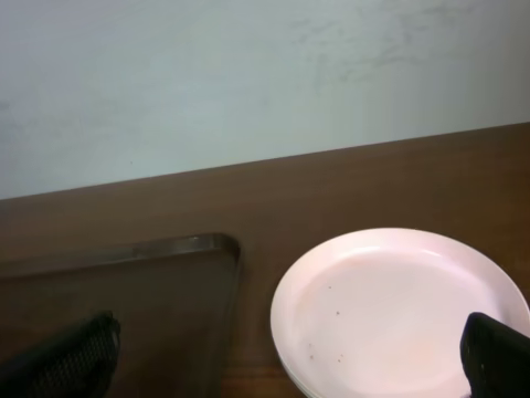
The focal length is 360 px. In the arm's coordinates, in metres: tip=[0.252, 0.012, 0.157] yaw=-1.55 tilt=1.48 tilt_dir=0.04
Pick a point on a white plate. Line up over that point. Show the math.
White plate: pixel (378, 294)
Where the gripper would land: below the picture
Error right in the picture ≈ 0.049 m
Error up in the picture ≈ 0.169 m
Picture right, in the arm's axes = (cos(yaw), sin(yaw)) = (cos(-1.55), sin(-1.55)) = (0.021, -1.000)
Picture up, in the arm's axes = (-sin(yaw), cos(yaw)) = (1.000, 0.021)
Move = error right · picture right + error up · picture up = 0.049 · (0.021, -1.000) + 0.169 · (1.000, 0.021) = (0.170, -0.045) m
Target = tip + move = (0.252, 0.012) + (0.170, -0.045) = (0.422, -0.033) m
Length of the move = √(0.170² + (-0.045)²) = 0.176 m
Lined up already (within 0.02 m)? 0.176 ≥ 0.02, so no
